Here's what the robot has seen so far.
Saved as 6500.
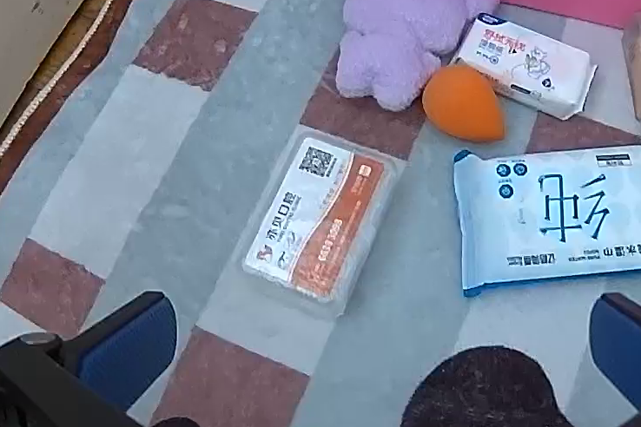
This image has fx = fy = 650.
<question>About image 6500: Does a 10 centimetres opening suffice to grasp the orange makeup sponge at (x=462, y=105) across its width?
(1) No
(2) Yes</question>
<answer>(2)</answer>
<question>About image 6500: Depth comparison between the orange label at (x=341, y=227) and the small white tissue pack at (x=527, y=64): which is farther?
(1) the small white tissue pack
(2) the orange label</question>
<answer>(1)</answer>
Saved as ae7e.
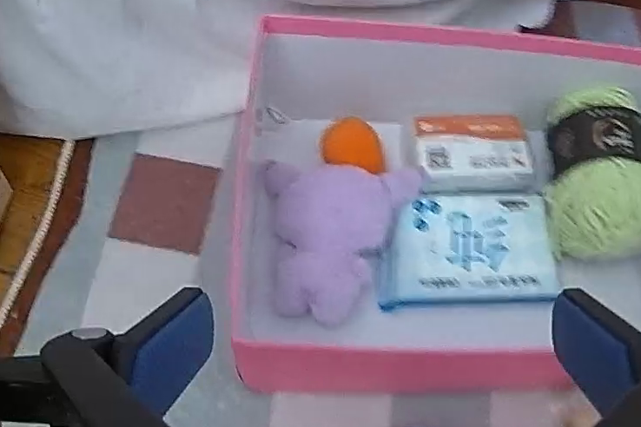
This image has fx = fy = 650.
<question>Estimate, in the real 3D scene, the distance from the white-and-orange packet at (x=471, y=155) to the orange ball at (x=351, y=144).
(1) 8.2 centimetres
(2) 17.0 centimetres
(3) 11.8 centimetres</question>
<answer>(1)</answer>
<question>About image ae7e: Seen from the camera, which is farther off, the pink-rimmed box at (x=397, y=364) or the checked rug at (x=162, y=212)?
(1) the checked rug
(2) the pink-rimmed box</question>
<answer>(1)</answer>
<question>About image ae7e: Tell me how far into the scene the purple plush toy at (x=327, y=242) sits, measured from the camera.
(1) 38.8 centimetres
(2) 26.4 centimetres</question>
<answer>(1)</answer>
